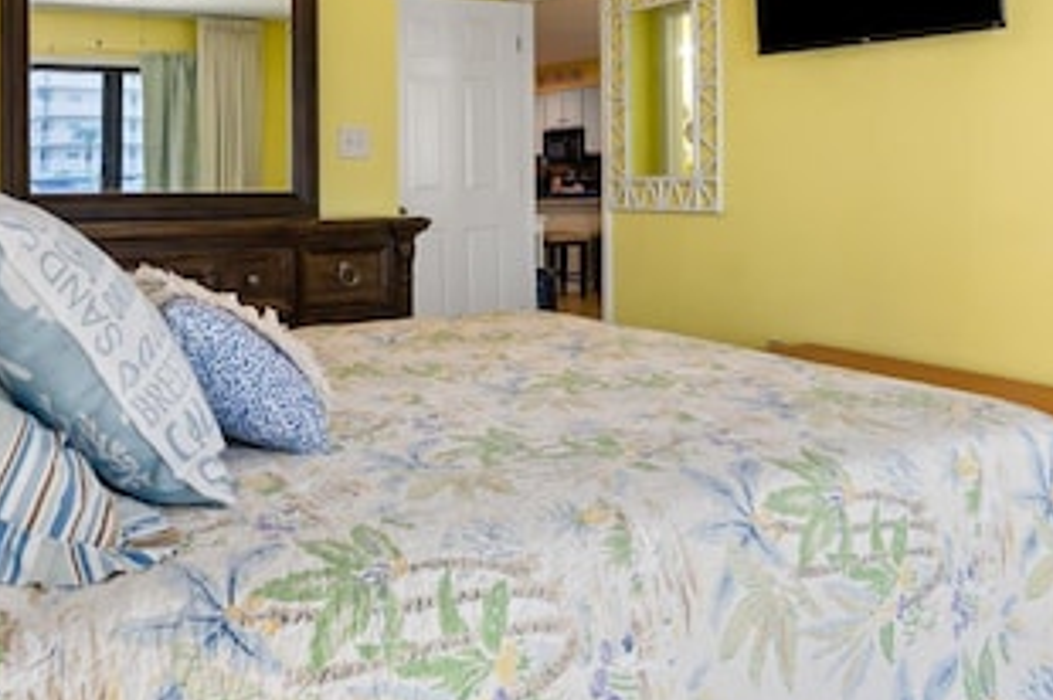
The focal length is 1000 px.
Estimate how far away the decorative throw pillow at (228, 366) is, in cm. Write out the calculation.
Opposite edges: (136, 270), (327, 445)
Real span: about 33.7 cm
Span in pixels = sqrt((327 - 136)^2 + (445 - 270)^2) = 259 px
Depth = focal length * real span / span in pixels = 1000 * 33.7 / 259 = 130.1 cm
